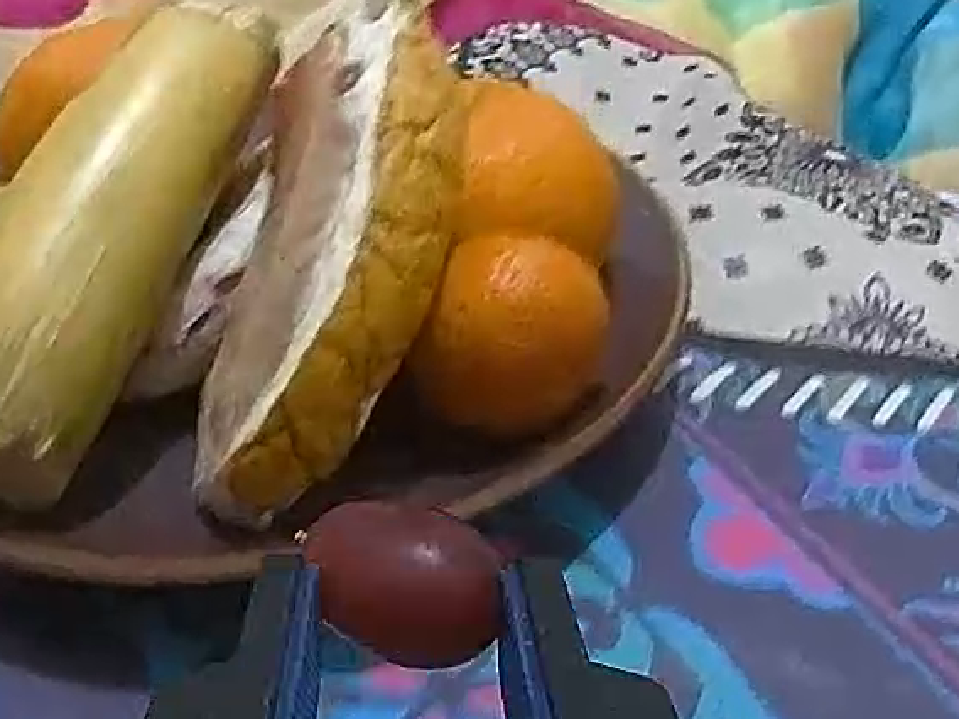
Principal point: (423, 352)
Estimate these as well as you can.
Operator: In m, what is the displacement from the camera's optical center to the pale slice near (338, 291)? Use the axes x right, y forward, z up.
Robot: (-0.009, 0.161, 0.008)
